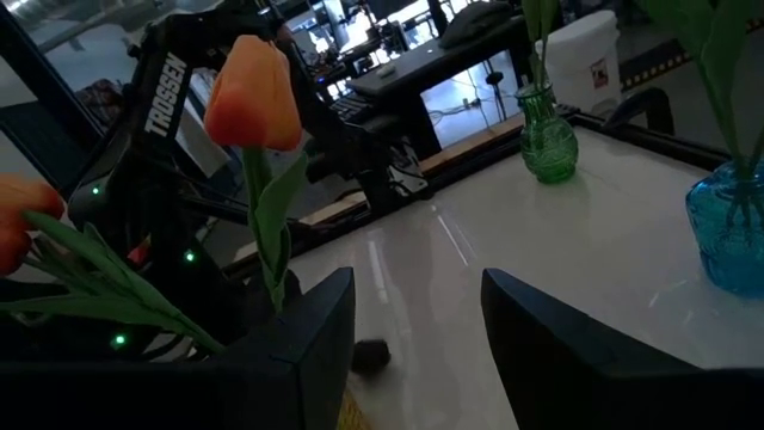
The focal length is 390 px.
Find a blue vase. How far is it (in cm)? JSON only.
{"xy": [725, 197], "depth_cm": 27.9}
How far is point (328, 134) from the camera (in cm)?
59.9
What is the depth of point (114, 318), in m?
0.253
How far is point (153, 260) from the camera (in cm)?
31.0
